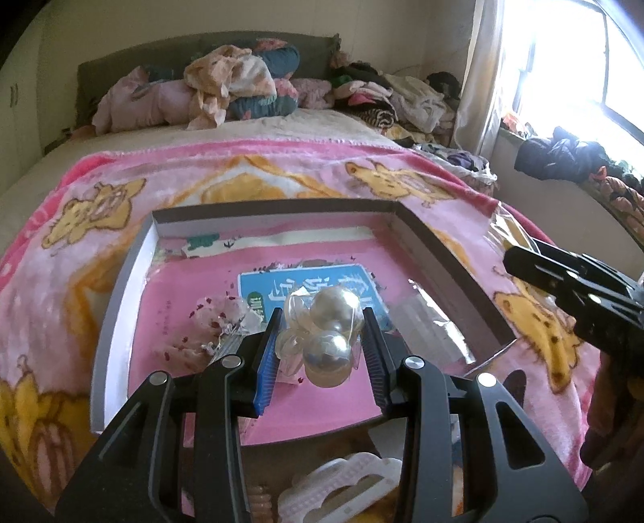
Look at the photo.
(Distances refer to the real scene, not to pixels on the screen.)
Length of the straight line joining the spot at [355, 90] and the spot at [224, 79]?
Estimated: 33.0 inches.
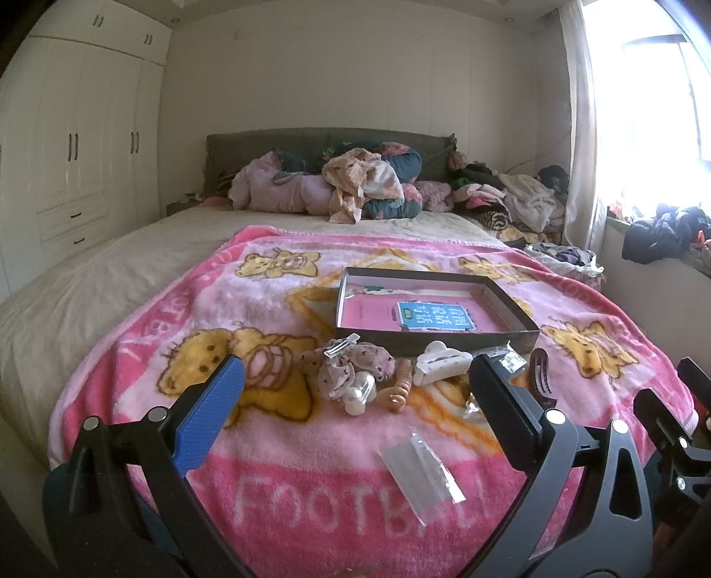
Length of the straight line joining the spot at [300, 132] and the spot at [373, 74]?
Estimated: 33.8 inches.
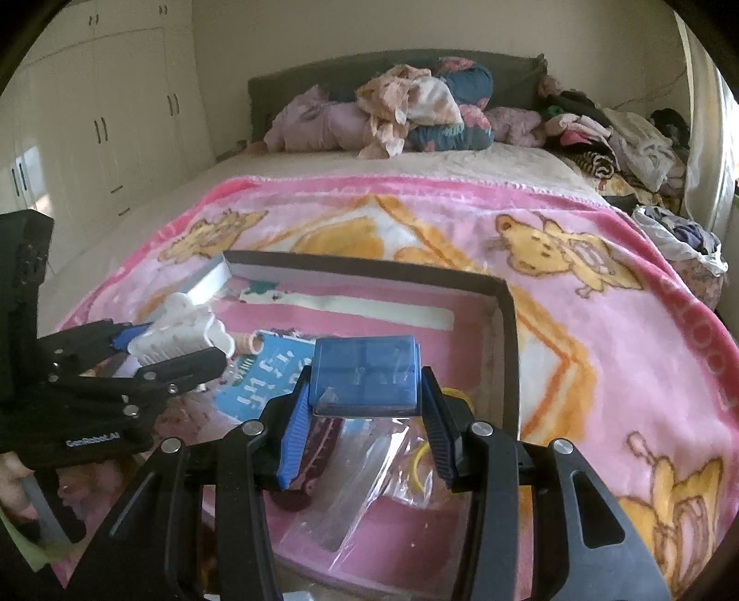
Length of the straight line joining the spot at [414, 480] and the spot at [563, 156]?
Estimated: 59.0 inches.
